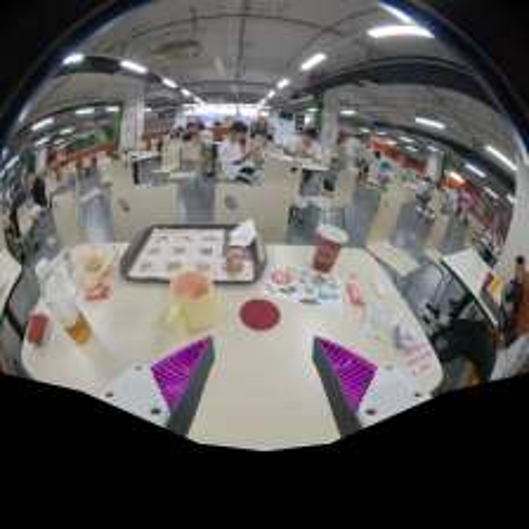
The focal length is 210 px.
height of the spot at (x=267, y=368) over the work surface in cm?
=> 0.0 cm
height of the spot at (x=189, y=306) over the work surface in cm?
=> 7.3 cm
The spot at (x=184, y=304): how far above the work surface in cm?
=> 7.8 cm
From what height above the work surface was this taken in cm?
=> 36.5 cm
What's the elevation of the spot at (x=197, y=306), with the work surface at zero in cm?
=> 6.9 cm
